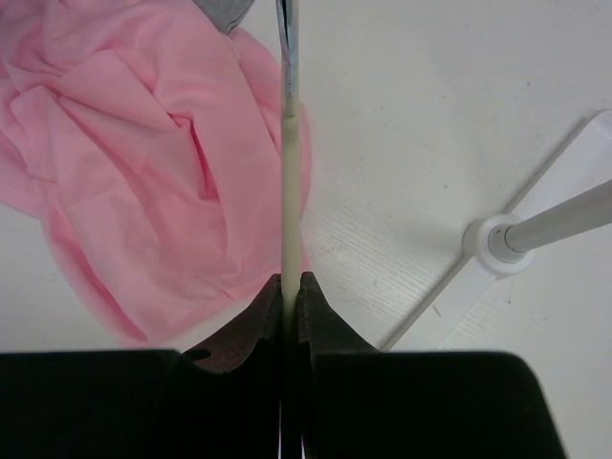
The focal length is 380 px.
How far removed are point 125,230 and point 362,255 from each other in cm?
21.5

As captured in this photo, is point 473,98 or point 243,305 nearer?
point 243,305

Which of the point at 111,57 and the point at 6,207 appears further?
the point at 6,207

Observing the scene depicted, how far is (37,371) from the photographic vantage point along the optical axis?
0.033 meters

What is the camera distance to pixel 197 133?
323 mm

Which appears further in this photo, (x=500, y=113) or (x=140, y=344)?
(x=500, y=113)

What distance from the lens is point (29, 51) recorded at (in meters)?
0.305

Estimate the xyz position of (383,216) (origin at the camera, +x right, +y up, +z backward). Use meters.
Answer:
(0.072, 0.015, -0.361)

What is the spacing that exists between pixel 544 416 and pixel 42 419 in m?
0.041

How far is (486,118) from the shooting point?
388mm

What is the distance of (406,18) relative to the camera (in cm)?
40.7

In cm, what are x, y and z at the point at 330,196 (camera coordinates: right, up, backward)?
(2.1, 3.4, -36.3)

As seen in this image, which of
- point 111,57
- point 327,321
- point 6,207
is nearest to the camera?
point 327,321

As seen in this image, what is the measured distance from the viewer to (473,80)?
396 millimetres

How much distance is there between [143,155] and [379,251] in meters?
0.230

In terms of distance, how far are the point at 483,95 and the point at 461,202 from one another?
0.122 meters

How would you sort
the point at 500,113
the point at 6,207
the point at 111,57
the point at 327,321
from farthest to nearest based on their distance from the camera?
the point at 500,113
the point at 6,207
the point at 111,57
the point at 327,321

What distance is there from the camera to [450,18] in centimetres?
41.0

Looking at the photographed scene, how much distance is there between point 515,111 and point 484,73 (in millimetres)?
53

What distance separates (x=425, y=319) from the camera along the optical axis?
32.4 cm

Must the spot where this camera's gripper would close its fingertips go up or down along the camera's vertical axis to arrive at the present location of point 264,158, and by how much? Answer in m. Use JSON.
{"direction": "up", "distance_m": 0.084}

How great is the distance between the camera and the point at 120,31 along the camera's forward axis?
1.031 ft

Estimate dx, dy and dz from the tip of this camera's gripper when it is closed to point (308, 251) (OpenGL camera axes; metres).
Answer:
(0.006, 0.001, -0.202)

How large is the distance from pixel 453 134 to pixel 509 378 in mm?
390

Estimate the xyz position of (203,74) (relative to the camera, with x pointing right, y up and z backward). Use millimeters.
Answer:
(-91, 137, -326)

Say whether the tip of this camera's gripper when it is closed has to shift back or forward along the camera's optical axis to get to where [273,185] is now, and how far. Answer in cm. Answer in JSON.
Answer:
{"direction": "forward", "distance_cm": 18.7}

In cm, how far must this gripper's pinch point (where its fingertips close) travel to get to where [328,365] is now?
11.7
